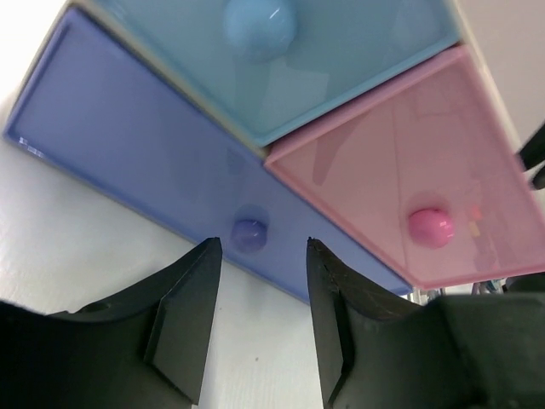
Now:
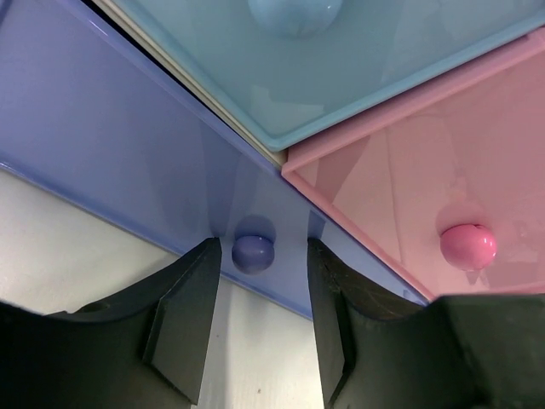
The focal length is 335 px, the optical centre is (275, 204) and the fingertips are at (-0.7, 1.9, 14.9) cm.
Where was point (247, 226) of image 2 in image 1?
[245, 212]
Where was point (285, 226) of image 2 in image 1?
[276, 212]
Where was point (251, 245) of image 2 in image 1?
[247, 229]
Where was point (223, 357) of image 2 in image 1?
[224, 329]
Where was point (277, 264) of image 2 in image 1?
[270, 246]
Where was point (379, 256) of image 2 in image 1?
[360, 241]
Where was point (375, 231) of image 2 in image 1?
[352, 216]
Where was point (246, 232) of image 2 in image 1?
[244, 217]
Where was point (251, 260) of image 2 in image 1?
[247, 242]
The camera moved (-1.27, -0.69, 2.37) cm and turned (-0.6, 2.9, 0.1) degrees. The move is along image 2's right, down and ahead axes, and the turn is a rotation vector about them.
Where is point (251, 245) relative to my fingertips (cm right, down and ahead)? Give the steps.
Same point in image 1: (247, 229)
Lens distortion: small
With the camera's turn undone = (247, 229) rotated by (0.6, -2.9, -0.1) degrees = (230, 226)
Shift in x = 230 − 251 = -21 px
Pixels from centre = 230 − 275 = -45 px
Depth = (focal length × move right − pixels from centre × move ahead) ÷ shift = (335 × (-1.27) − (-45) × 2.37) ÷ (-21) = (-425.45 − (-106.65)) ÷ (-21) = -318.8 ÷ (-21) = 15.2 cm
Right of the camera = (x − centre x) × depth ÷ focal length = (251 − 275) × 15.2 ÷ 335 = -1.1 cm
Down from the camera = (y − centre y) × depth ÷ focal length = (245 − 204) × 15.2 ÷ 335 = 1.9 cm
Offset = (right, down, depth) − fingertips = (-1.1, 1.9, 15.2) − (-0.7, 1.9, 14.9) = (-0.4, 0.0, 0.3) cm
Between the fingers? yes
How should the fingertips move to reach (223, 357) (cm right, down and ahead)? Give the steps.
Same point in image 1: (224, 329)
Lens distortion: small
With the camera's turn undone = (224, 329) rotated by (0.6, -2.9, -0.1) degrees = (207, 326)
Shift in y = 326 − 357 = -31 px
Pixels from centre = 326 − 204 = 122 px
Depth = (focal length × move down − pixels from centre × move ahead) ÷ shift = (335 × (-0.69) − 122 × 2.37) ÷ (-31) = (-231.15 − 289.14) ÷ (-31) = -520.29 ÷ (-31) = 16.8 cm
Right of the camera = (x − centre x) × depth ÷ focal length = (223 − 275) × 16.8 ÷ 335 = -2.6 cm
Down from the camera = (y − centre y) × depth ÷ focal length = (357 − 204) × 16.8 ÷ 335 = 7.7 cm
Offset = (right, down, depth) − fingertips = (-2.6, 7.7, 16.8) − (-0.7, 1.9, 14.9) = (-1.9, 5.8, 1.9) cm
Between the fingers? no
